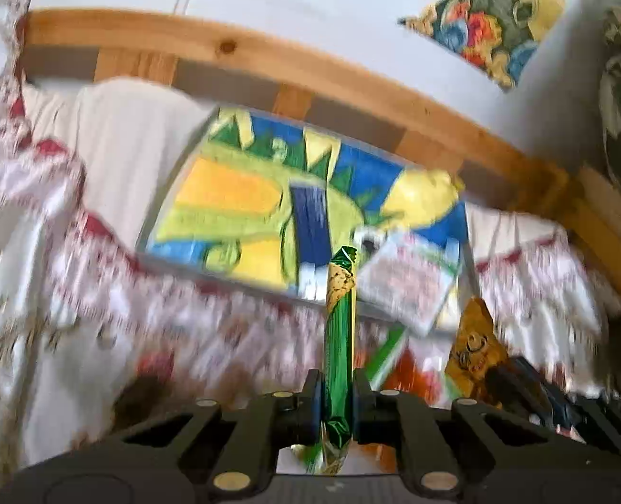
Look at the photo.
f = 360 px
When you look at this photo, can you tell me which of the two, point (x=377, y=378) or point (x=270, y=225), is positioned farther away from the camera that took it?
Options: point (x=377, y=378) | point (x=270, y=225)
point (x=270, y=225)
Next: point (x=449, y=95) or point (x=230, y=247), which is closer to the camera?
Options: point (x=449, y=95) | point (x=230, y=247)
point (x=230, y=247)
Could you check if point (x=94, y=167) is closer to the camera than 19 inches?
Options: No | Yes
Yes
